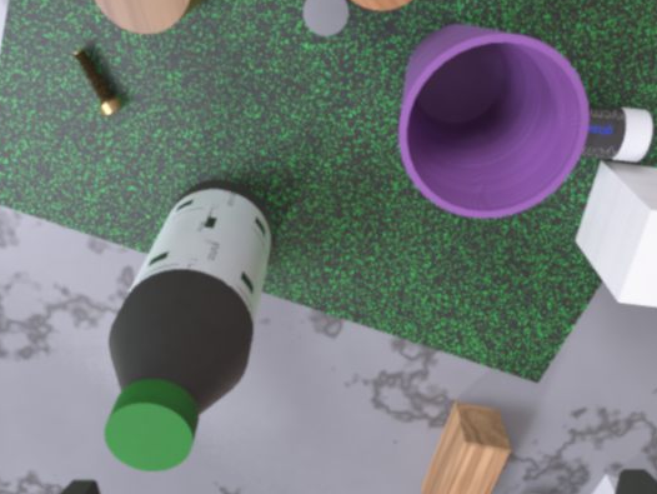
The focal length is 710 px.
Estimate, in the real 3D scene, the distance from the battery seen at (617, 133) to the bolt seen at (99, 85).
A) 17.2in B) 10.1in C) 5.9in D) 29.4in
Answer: B
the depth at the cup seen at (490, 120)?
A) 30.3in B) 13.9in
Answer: B
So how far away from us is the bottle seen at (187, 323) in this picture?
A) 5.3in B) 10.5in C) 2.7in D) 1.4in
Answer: B
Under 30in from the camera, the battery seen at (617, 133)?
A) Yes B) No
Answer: A
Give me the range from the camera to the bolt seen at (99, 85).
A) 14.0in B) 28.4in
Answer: A
